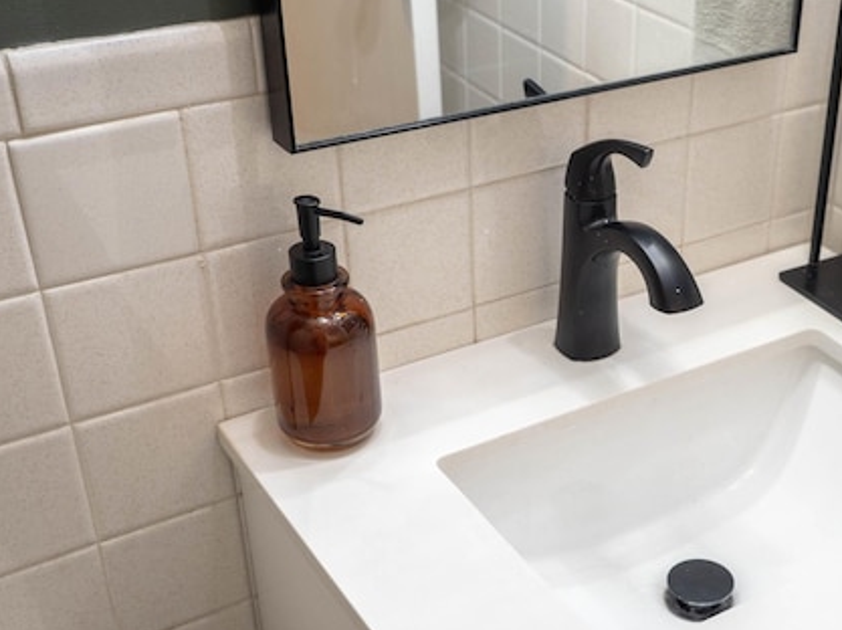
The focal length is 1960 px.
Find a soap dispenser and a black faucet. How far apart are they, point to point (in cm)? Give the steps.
Soap dispenser: pixel (322, 344), depth ≈ 136.2 cm
Black faucet: pixel (602, 255), depth ≈ 146.5 cm
Difference across the image ≈ 20.5 cm
Depth difference = 146.5 - 136.2 = 10.3 cm
Distance = √(difference across the image² + depth difference²) = √(20.5² + 10.3²) = 22.9 cm
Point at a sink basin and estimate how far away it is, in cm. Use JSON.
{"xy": [721, 479], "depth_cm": 159.5}
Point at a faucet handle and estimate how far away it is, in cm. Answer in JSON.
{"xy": [600, 168], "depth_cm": 144.6}
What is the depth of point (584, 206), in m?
1.455
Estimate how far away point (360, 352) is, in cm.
138.4
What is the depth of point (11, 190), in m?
1.269
